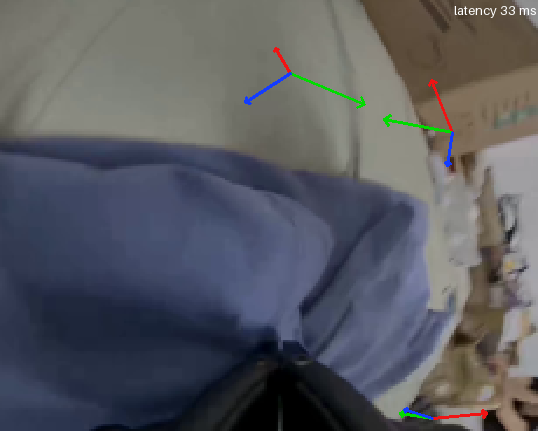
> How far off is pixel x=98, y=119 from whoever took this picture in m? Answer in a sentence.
Its depth is about 0.073 meters.
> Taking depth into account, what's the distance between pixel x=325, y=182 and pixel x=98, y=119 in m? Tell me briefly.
Straight line: 0.118 meters.
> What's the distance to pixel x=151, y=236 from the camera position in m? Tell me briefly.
Maybe 0.075 meters.
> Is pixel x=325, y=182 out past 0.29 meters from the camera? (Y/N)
N.
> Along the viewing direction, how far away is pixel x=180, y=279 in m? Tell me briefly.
Somewhere near 0.078 meters.
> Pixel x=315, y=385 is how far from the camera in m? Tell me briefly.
Estimated at 0.064 meters.
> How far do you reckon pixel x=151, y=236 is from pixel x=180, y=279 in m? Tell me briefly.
Straight line: 0.017 meters.
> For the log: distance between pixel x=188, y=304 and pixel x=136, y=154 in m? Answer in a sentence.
It comes to 0.058 meters.
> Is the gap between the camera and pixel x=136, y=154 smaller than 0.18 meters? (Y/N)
Y.
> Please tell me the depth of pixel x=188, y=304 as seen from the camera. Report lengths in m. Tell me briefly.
Looks like 0.079 meters.
